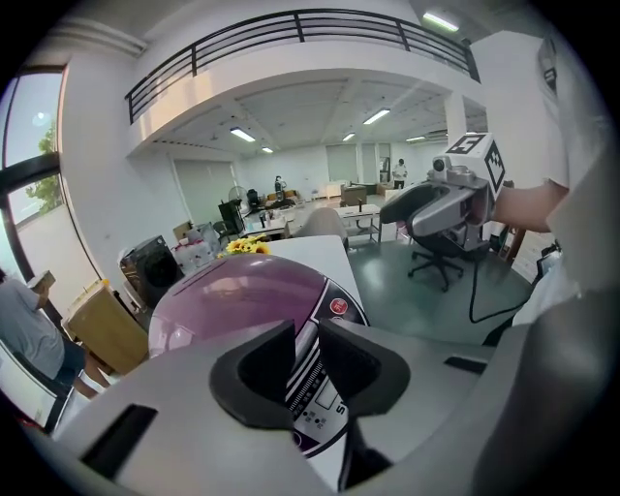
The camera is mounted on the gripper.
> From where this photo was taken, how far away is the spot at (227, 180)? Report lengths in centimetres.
Roughly 482 cm.
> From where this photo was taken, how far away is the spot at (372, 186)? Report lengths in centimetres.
Roughly 574 cm.
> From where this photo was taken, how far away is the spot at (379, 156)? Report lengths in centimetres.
Roughly 518 cm.
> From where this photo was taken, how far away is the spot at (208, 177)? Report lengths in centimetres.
Roughly 379 cm.
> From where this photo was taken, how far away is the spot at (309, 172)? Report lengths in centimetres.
Roughly 556 cm.
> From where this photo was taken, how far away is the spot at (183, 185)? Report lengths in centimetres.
Roughly 278 cm.
